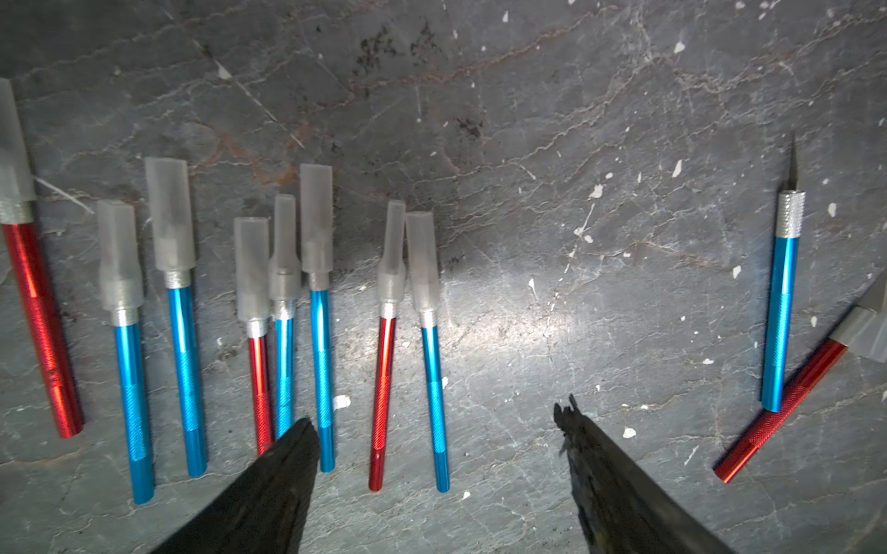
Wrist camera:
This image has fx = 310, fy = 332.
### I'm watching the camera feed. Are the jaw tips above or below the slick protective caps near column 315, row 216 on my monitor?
below

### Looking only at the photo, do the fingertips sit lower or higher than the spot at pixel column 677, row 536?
higher

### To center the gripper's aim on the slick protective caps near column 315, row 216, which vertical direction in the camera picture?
up

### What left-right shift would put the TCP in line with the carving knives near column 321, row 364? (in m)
left 0.055 meters

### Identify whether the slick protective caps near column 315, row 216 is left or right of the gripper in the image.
left

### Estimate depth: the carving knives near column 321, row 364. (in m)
0.141 meters

